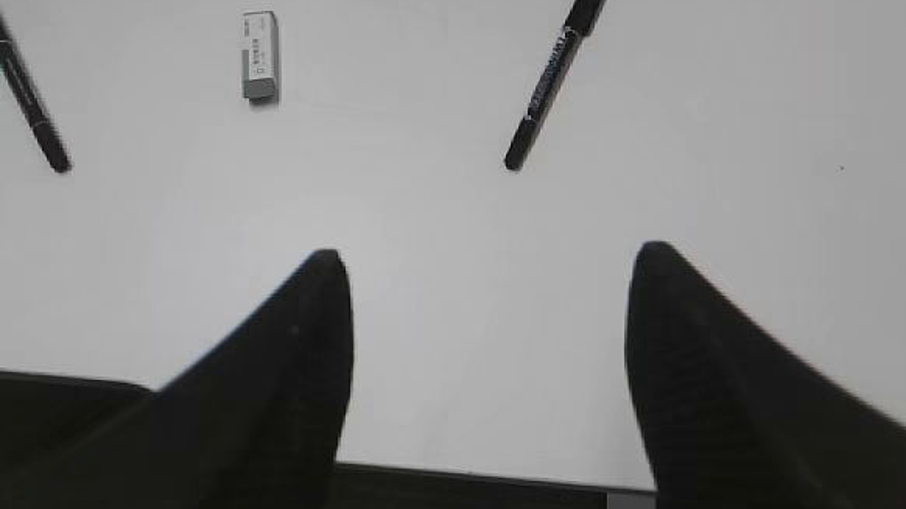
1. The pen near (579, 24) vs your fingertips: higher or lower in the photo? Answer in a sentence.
In the photo, the pen near (579, 24) appears higher than the fingertips.
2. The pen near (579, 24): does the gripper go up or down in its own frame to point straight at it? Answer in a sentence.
In the gripper frame, the vertical direction toward the pen near (579, 24) is down.
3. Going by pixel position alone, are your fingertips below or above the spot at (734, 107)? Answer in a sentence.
The fingertips appear below the spot at (734, 107) in the picture.
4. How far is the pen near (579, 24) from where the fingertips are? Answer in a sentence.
From the fingertips, the distance to the pen near (579, 24) comes to 31.0 centimeters.
